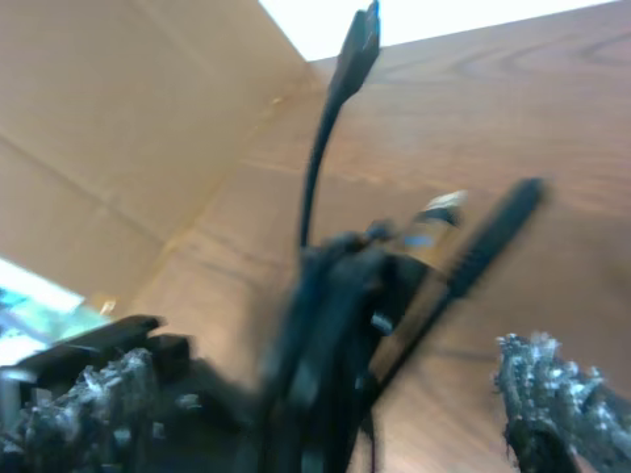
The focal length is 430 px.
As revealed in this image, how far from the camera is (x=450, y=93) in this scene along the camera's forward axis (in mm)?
698

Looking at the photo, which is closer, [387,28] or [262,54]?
[387,28]

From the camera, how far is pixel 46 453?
0.056m

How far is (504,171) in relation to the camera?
545mm

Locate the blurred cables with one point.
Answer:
[334, 315]

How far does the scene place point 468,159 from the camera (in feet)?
1.951

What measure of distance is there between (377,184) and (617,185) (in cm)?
32.7

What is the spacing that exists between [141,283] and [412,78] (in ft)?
2.446

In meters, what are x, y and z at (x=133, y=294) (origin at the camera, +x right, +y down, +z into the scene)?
(-0.426, 0.137, 0.997)

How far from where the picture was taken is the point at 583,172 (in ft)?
1.562

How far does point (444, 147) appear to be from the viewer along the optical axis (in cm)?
63.7

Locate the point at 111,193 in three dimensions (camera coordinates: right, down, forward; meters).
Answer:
(-0.442, -0.093, 0.921)

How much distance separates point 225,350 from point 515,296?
0.454 m

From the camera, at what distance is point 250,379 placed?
2.054 feet

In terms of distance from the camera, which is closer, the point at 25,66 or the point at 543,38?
the point at 543,38

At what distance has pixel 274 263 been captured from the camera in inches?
29.31

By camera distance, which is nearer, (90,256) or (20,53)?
(20,53)

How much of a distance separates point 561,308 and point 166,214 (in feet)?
2.775
